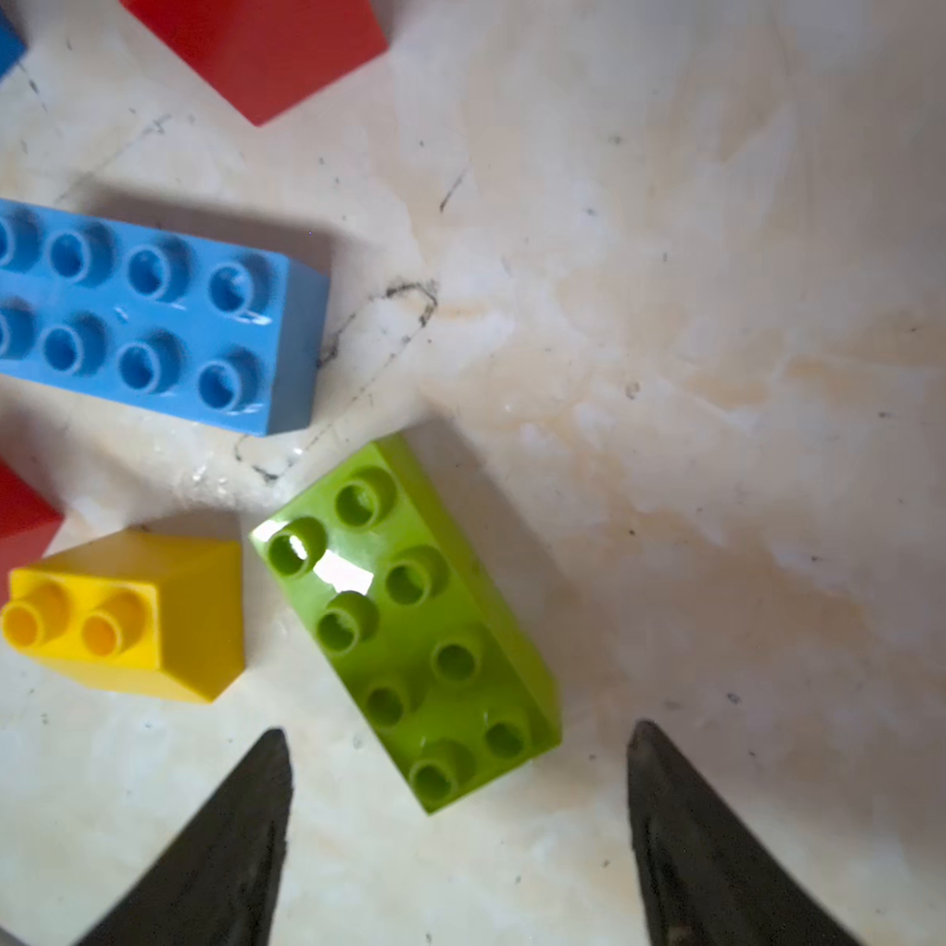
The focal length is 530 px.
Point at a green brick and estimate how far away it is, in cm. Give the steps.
Pixel: (399, 602)
Edge pixels: (321, 480), (505, 773)
Apparent span = sqrt((505 - 321)^2 + (773 - 480)^2) = 346 px
Actual span ≈ 6.2 cm
Distance from the camera = focal length * actual span / apparent span = 530 * 6.2 / 346 = 9.5 cm
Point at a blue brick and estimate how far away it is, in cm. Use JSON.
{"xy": [141, 317], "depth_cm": 10.0}
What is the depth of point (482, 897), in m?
0.126
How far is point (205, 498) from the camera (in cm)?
12.4
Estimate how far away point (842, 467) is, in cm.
10.3
